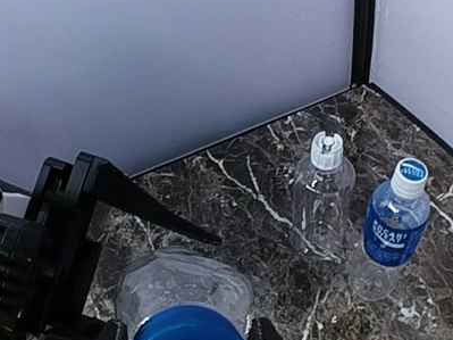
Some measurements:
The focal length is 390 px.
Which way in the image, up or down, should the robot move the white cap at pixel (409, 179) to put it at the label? Down
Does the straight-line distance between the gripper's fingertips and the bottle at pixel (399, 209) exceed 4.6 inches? Yes
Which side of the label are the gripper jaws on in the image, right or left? Left
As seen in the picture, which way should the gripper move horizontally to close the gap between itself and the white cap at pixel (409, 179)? Right
